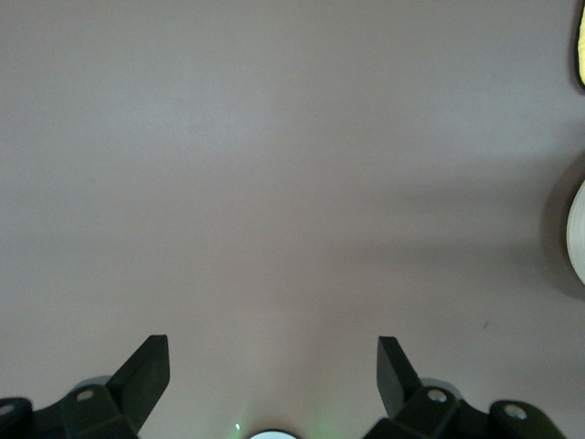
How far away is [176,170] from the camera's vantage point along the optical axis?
0.607 metres

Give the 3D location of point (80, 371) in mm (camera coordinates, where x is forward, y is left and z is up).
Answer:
(694, 424, -293)

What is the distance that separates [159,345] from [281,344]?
55.5cm

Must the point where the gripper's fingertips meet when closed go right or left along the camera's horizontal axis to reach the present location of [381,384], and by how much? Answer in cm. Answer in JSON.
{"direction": "right", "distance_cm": 4.5}

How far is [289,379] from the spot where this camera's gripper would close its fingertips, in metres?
0.568

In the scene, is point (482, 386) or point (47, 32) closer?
point (47, 32)

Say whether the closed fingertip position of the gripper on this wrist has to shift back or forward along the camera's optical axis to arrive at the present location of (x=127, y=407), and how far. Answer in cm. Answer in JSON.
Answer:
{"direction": "back", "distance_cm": 4.8}

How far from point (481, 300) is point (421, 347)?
0.449ft

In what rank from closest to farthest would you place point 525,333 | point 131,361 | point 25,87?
1. point 131,361
2. point 25,87
3. point 525,333

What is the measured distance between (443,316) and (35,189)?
2.522 feet

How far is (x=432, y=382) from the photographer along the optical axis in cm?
66.9

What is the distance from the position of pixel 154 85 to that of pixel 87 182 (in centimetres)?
20.7

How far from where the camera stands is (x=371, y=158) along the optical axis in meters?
0.590

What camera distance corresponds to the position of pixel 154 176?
2.006 ft

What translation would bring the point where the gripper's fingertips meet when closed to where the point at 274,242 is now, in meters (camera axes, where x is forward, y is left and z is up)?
(0.462, 0.026, 0.028)

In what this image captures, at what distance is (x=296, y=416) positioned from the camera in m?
0.696

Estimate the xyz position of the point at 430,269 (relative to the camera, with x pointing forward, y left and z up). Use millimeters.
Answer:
(626, -240, -81)

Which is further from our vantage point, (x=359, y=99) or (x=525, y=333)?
(x=525, y=333)

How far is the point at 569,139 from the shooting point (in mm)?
575

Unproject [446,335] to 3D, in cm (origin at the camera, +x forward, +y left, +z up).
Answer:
(65.0, -27.9, -20.6)

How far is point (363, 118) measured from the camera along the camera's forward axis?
1.895ft

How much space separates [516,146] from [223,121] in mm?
487

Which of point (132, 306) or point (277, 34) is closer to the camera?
point (277, 34)

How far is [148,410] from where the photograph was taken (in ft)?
0.425

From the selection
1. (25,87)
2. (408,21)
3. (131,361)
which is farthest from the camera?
(25,87)

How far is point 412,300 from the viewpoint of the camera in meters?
0.639

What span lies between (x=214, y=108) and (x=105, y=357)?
0.519 m
